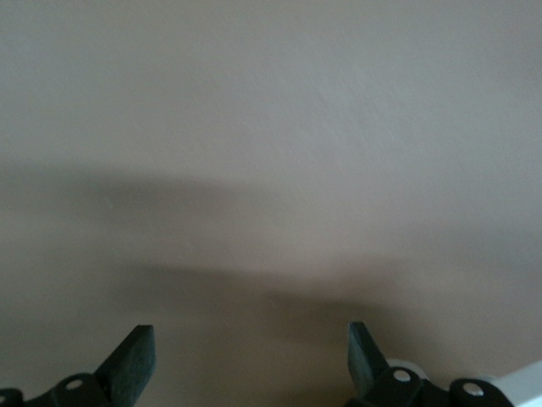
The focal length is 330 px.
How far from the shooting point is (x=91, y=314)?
24.5cm

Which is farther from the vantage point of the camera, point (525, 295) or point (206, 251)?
point (525, 295)

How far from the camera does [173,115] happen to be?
0.224 meters

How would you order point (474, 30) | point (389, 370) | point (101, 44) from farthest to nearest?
point (474, 30) > point (101, 44) > point (389, 370)

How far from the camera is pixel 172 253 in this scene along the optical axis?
242 millimetres

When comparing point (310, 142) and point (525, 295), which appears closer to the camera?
point (310, 142)

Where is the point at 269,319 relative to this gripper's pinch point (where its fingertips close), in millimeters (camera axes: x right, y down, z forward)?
(7, 26, 95)

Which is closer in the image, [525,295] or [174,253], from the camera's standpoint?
[174,253]

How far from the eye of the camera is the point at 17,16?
205 mm

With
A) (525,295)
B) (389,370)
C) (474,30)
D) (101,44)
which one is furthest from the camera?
(525,295)

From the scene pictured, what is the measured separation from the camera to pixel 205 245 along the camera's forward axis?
244 mm

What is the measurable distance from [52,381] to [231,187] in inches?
8.09

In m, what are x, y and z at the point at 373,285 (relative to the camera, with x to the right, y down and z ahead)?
(0.080, 0.062, 0.262)

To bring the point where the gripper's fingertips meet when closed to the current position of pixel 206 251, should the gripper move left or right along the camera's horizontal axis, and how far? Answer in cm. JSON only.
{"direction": "left", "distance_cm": 4.0}

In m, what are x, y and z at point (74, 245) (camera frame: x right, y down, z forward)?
(-0.144, 0.028, 0.235)

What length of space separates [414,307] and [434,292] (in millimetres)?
21

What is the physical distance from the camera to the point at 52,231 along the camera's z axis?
0.759 ft

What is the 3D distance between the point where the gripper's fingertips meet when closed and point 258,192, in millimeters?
105

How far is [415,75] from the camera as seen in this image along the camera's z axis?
234mm

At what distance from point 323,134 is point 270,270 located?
0.109 metres

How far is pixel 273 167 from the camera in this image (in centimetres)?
23.7

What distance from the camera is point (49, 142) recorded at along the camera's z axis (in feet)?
0.722

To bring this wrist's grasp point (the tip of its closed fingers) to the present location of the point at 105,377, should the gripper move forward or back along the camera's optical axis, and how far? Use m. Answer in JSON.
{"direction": "back", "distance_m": 0.052}

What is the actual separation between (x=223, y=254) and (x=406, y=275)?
0.481ft

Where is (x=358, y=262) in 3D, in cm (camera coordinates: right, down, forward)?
(6.7, 4.3, 25.7)

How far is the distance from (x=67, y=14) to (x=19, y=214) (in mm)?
137

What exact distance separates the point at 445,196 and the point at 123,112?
24.4cm
